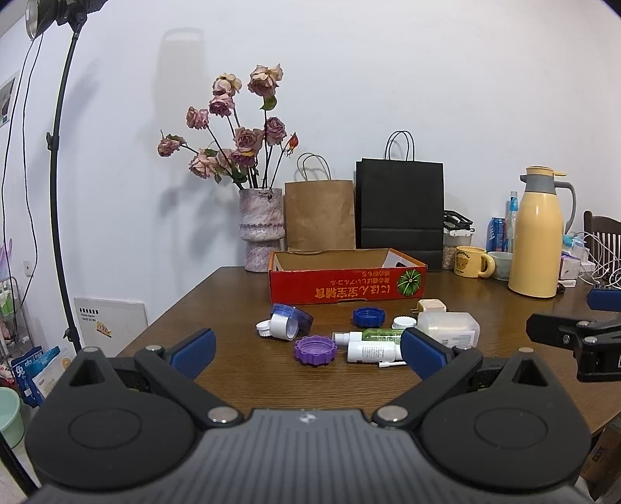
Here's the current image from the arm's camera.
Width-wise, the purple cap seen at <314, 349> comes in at 0.05m.
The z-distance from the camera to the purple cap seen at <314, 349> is 0.36m.
